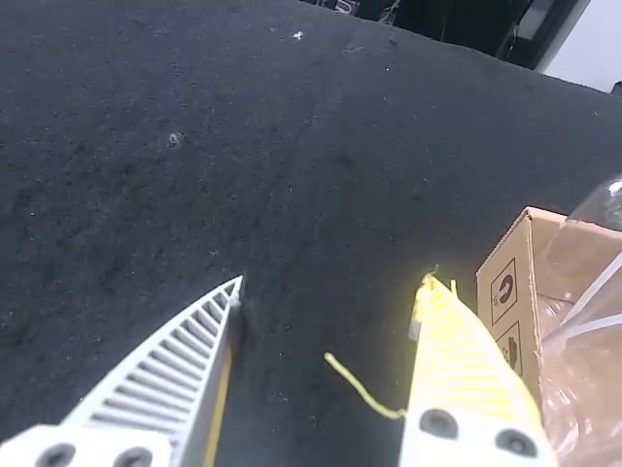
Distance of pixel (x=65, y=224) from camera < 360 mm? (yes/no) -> Yes
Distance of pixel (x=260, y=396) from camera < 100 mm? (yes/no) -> No
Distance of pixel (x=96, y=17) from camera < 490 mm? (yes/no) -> Yes
